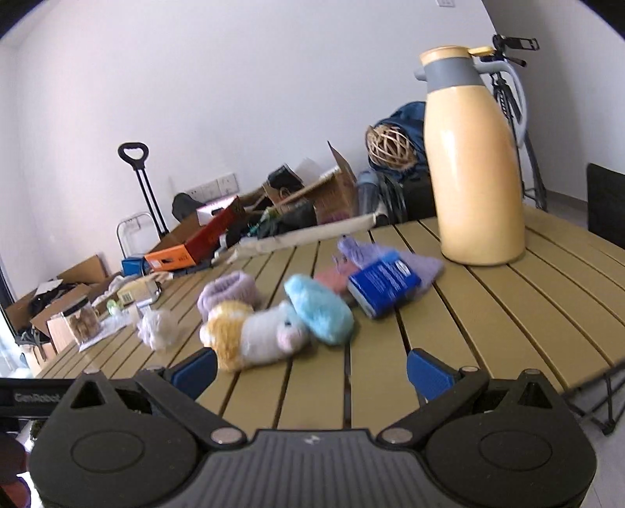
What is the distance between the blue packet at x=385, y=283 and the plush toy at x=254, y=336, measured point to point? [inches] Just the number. 6.2
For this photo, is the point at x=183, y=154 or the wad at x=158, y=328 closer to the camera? wad at x=158, y=328
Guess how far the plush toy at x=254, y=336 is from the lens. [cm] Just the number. 28.5
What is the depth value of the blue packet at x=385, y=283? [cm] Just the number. 32.6
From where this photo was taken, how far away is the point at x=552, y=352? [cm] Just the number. 18.7
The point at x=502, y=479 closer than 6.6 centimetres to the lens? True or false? true
